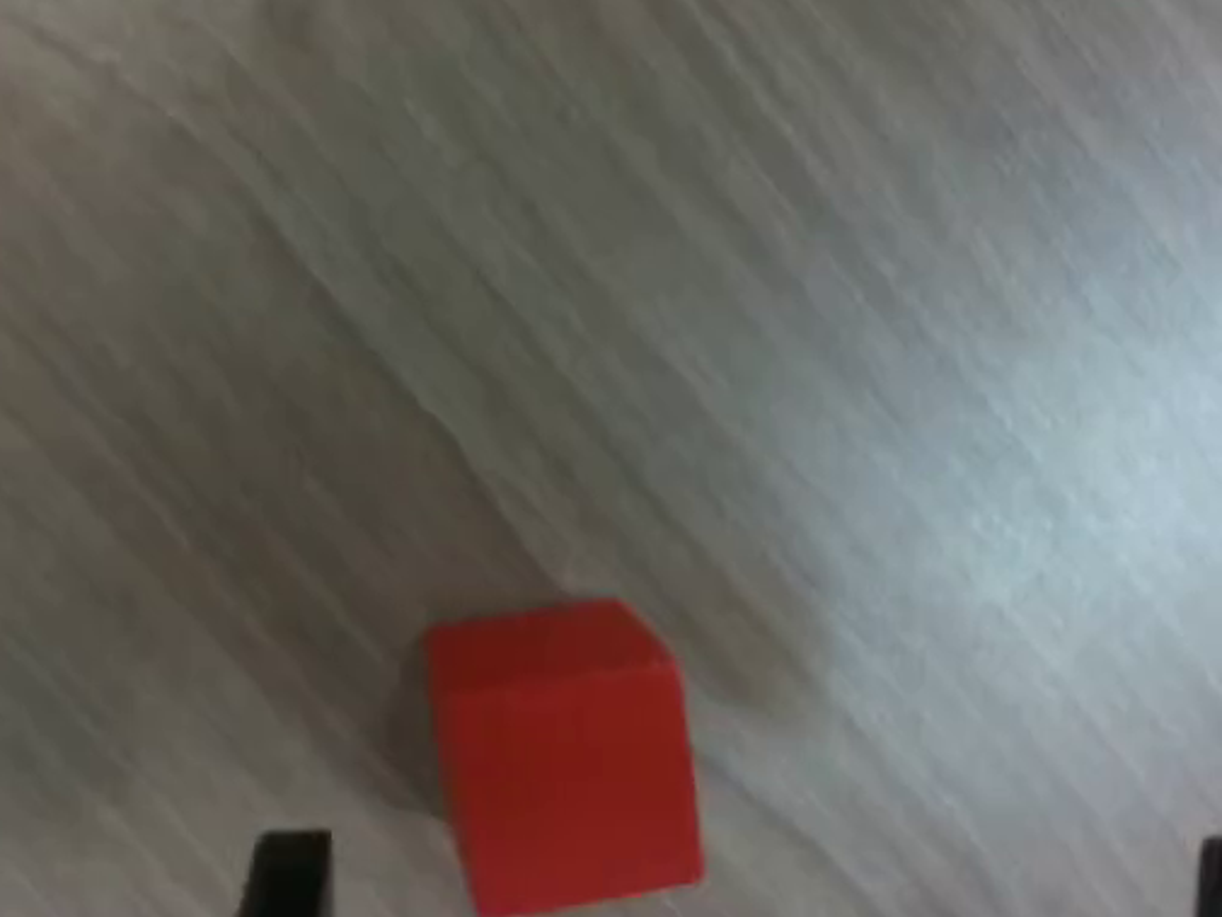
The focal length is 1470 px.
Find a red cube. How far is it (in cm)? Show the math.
Position in the image: (557, 705)
Edge pixels: (444, 776), (686, 737)
Size in the image = sqrt((686 - 444)^2 + (776 - 737)^2) = 245 px
Real size: about 2.6 cm
Distance from the camera = focal length * real size / size in the image = 1470 * 2.6 / 245 = 15.6 cm
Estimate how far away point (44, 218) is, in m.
0.169
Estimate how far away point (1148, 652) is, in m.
0.195
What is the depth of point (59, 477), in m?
0.173
